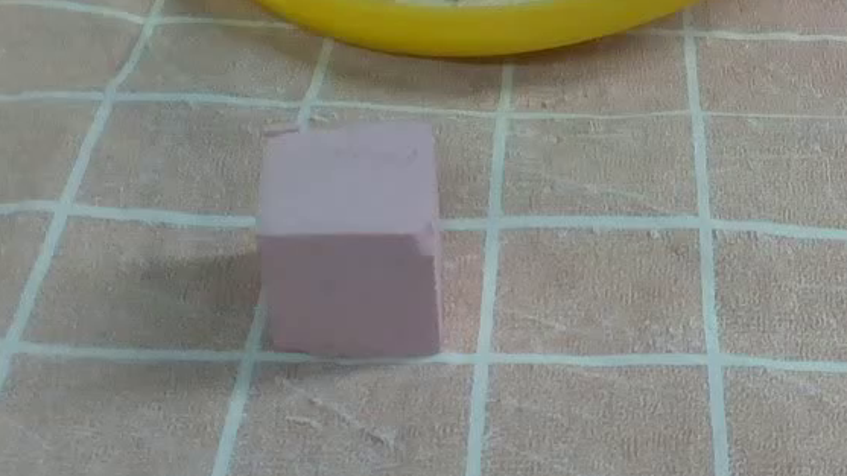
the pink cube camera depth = 26.1 cm
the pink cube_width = 3.4 cm
